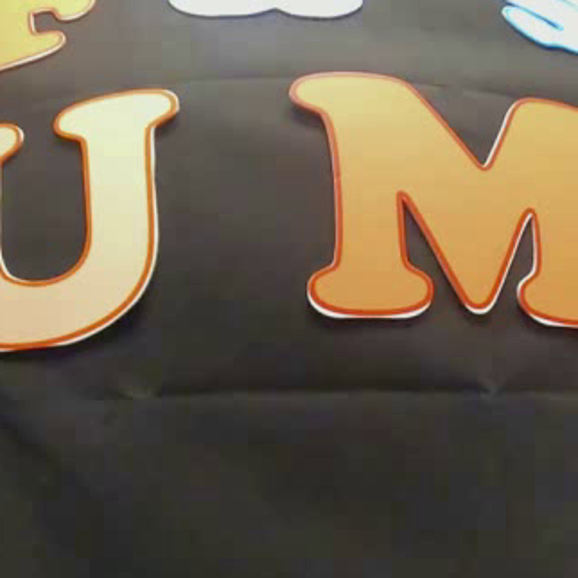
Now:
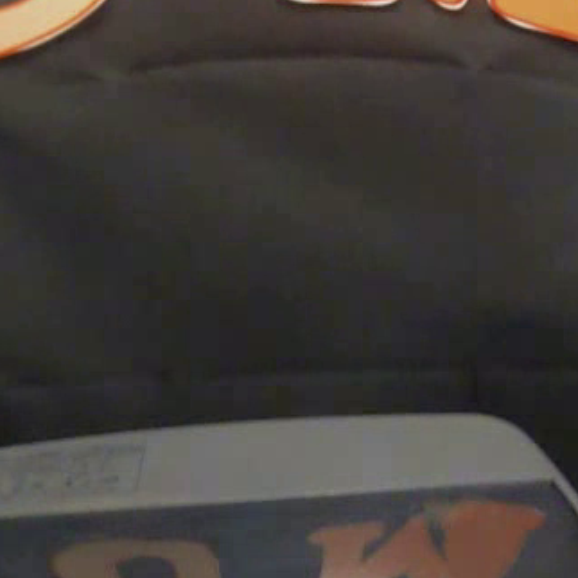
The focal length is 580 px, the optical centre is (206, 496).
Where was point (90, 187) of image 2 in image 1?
[112, 514]
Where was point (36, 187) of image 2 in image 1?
[60, 504]
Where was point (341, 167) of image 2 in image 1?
[352, 515]
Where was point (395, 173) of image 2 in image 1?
[403, 519]
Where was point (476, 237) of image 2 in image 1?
[472, 576]
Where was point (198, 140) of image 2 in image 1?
[218, 481]
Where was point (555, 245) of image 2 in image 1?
[548, 573]
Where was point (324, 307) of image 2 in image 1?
out of view
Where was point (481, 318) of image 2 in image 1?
out of view
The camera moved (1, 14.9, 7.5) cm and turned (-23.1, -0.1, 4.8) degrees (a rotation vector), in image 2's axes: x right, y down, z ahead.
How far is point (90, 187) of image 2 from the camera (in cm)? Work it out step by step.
Match in image 1: (112, 514)
Lens distortion: too large to triangulate
Depth ≈ 50.1 cm
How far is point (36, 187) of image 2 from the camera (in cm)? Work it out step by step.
Match in image 1: (60, 504)
Lens distortion: too large to triangulate
Depth ≈ 50.4 cm
